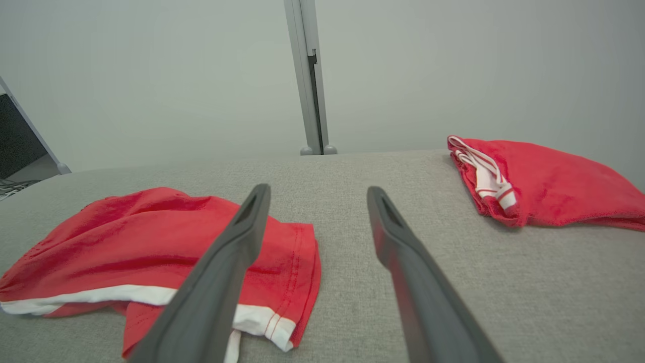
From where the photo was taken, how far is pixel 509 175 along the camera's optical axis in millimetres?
285

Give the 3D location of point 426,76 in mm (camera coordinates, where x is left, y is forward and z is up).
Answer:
(-256, 604, 246)

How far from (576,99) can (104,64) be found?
4.145ft

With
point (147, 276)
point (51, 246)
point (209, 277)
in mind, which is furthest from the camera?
point (51, 246)

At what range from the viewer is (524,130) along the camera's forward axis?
635mm

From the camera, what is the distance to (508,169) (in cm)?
29.4

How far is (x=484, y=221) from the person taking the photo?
0.844 ft

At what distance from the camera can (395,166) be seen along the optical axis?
37.8cm

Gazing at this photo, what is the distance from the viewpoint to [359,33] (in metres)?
0.575

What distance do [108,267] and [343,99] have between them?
590 mm

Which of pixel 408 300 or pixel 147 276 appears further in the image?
pixel 147 276

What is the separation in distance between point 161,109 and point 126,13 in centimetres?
25.2

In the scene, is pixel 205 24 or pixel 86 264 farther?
pixel 205 24

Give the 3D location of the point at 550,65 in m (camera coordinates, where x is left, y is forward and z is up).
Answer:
(-0.527, 0.549, 0.258)

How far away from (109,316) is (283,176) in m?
0.252

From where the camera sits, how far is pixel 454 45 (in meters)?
0.560

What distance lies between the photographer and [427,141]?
69.0cm

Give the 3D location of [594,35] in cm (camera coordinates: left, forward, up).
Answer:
(-59.8, 50.4, 31.0)

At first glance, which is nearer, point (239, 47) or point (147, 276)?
point (147, 276)

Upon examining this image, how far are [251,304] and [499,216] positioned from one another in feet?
0.796

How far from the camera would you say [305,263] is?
205mm

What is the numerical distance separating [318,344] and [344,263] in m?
0.071

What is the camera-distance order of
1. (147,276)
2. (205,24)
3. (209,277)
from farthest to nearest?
(205,24), (147,276), (209,277)
